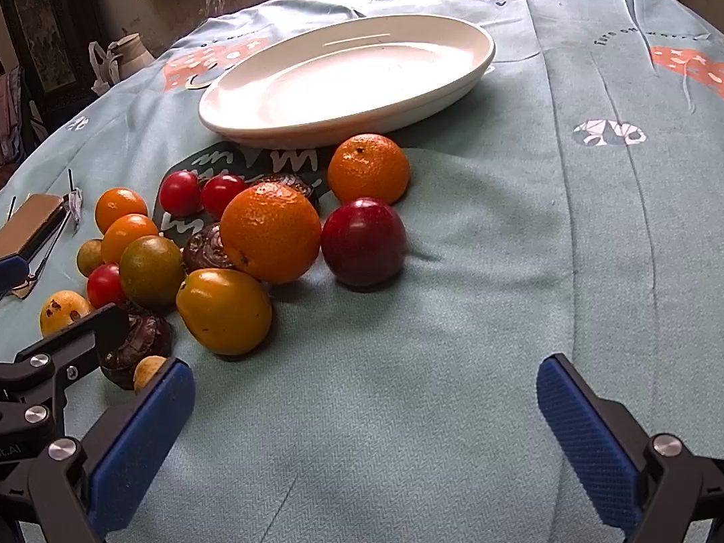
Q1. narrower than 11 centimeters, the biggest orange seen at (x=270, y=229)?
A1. yep

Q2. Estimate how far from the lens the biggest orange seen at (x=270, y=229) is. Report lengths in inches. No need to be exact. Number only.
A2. 7

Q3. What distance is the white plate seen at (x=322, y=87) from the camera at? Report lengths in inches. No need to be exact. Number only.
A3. 14

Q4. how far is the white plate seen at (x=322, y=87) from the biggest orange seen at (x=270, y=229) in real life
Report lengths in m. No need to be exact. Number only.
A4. 0.23

